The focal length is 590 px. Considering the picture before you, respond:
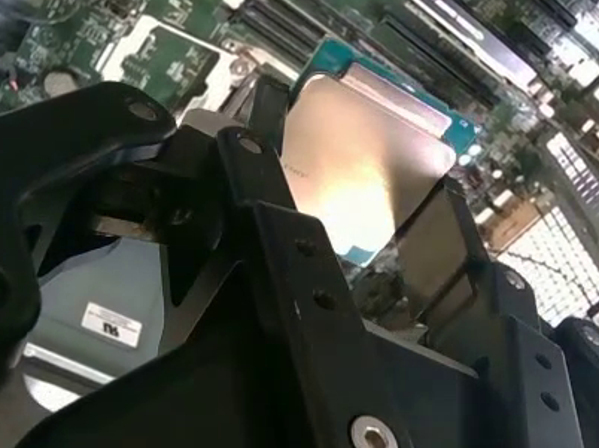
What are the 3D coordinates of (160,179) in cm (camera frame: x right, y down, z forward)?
(-2.4, -0.8, 10.3)

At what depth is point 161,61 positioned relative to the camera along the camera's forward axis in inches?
13.49

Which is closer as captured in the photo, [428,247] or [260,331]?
[260,331]

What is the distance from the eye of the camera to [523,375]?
85mm

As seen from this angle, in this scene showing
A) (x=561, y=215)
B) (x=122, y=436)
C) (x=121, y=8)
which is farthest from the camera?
(x=561, y=215)

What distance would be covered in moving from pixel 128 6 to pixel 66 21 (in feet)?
0.125

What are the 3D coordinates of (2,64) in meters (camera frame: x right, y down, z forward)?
(-0.180, -0.097, 0.360)

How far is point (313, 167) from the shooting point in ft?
0.455

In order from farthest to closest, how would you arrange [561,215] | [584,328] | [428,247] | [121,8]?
1. [561,215]
2. [121,8]
3. [428,247]
4. [584,328]

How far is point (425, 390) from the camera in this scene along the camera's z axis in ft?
0.275

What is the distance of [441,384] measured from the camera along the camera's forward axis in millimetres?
86

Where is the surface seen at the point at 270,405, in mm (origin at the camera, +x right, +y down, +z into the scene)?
(-3, 22, 73)

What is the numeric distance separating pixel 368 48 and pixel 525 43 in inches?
3.61

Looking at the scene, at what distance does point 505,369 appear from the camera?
0.088 meters

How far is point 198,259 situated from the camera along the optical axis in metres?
0.106

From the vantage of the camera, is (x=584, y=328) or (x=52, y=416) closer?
(x=52, y=416)

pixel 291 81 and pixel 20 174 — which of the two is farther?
pixel 291 81

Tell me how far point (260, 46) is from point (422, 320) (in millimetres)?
243

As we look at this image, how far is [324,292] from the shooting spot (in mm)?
81

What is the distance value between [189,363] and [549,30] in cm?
32.3

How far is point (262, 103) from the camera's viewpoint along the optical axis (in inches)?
5.28

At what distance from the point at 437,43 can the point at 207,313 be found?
0.281m
